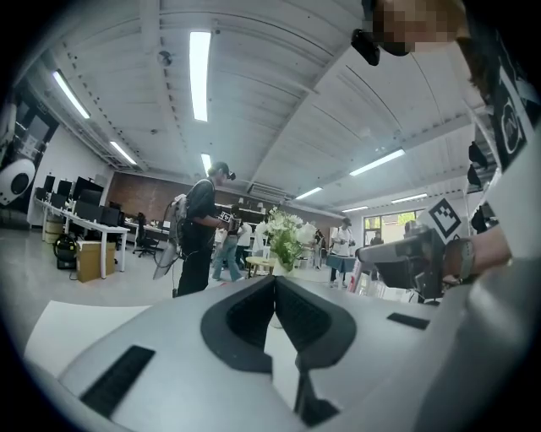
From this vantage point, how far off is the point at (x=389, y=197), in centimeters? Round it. 360 centimeters.
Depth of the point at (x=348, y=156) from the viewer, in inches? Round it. 95 inches.
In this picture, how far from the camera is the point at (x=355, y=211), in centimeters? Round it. 456 centimeters.
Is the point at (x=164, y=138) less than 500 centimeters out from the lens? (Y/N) Y.
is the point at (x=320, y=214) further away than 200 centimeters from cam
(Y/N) Y.
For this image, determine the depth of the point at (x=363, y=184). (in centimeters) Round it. 337 centimeters.
